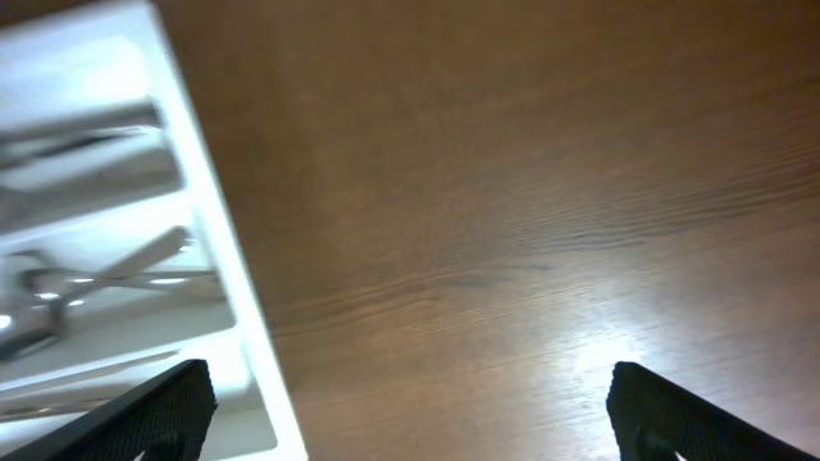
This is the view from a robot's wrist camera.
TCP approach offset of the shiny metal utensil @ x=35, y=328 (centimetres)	20
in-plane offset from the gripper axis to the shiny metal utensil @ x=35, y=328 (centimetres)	left by 30, then down by 14
